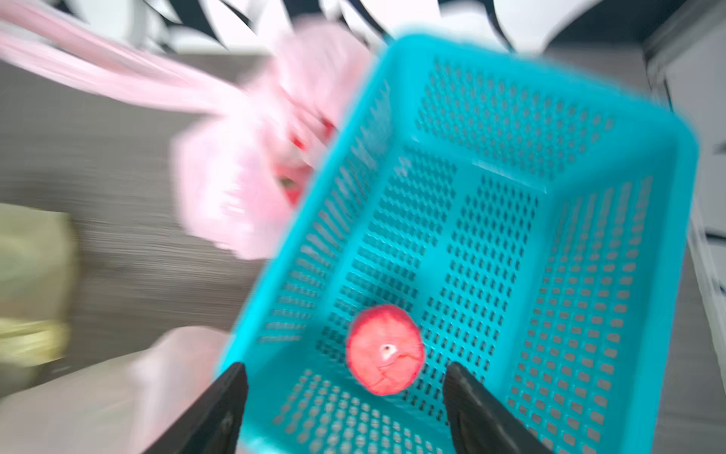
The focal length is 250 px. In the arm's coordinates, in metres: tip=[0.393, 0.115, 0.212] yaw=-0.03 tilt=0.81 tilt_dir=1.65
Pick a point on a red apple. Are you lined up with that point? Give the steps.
Red apple: at (385, 350)
Where the gripper would land if it went straight down: (373, 346)
Offset right in the picture ≈ 0.010 m
Offset up in the picture ≈ -0.003 m
Picture right, in the arm's axes = (cos(yaw), sin(yaw)) = (cos(-0.03), sin(-0.03)) = (1.000, -0.030)
Picture up, in the arm's axes = (-sin(yaw), cos(yaw)) = (0.030, 1.000)
Move = offset right × picture right + offset up × picture up = 0.010 × (1.000, -0.030) + (-0.003) × (0.030, 1.000) = (0.010, -0.003) m
New position = tip + move = (0.393, 0.115) + (0.010, -0.003) = (0.403, 0.112) m
Distance to move = √(0.010² + (-0.003)²) = 0.010 m
Lined up (within 0.02 m)? 0.010 < 0.02, so yes
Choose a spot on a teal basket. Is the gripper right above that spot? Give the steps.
Teal basket: at (589, 204)
Where the gripper would land if it went straight down: (373, 346)
Offset right in the picture ≈ 0.219 m
Offset up in the picture ≈ 0.125 m
Picture right, in the arm's axes = (cos(yaw), sin(yaw)) = (cos(-0.03), sin(-0.03)) = (1.000, -0.030)
Picture up, in the arm's axes = (-sin(yaw), cos(yaw)) = (0.030, 1.000)
Move = offset right × picture right + offset up × picture up = 0.219 × (1.000, -0.030) + 0.125 × (0.030, 1.000) = (0.223, 0.118) m
New position = tip + move = (0.393, 0.115) + (0.223, 0.118) = (0.616, 0.233) m
Distance to move = √(0.223² + 0.118²) = 0.252 m
Lined up (within 0.02 m)? 0.252 ≥ 0.02, so no
